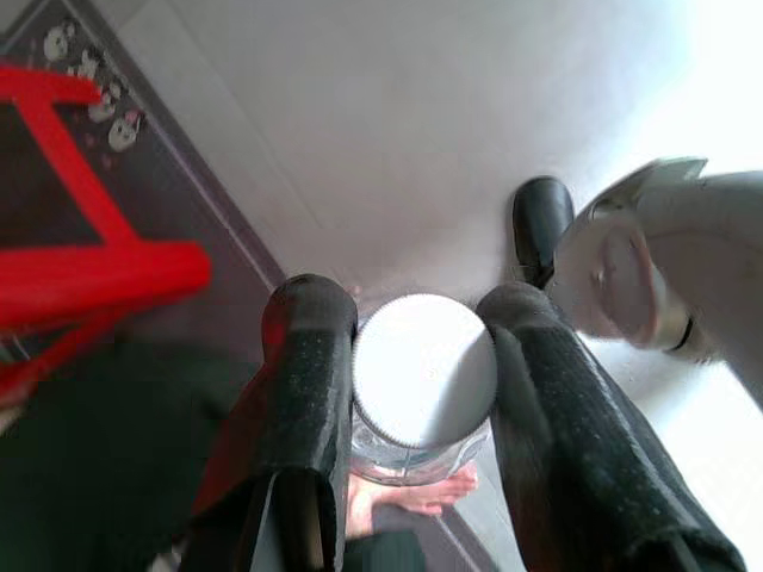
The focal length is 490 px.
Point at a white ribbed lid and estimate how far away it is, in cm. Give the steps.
Position in the image: (425, 374)
Edge pixels: (425, 294), (425, 447)
Span in pixels = 447 - 294 = 153 px
True span ≈ 2.6 cm
Distance = focal length × true span / span in pixels = 490 × 2.6 / 153 = 8.3 cm
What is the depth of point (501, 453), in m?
0.08
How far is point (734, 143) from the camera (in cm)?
53.8
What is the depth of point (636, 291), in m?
0.26
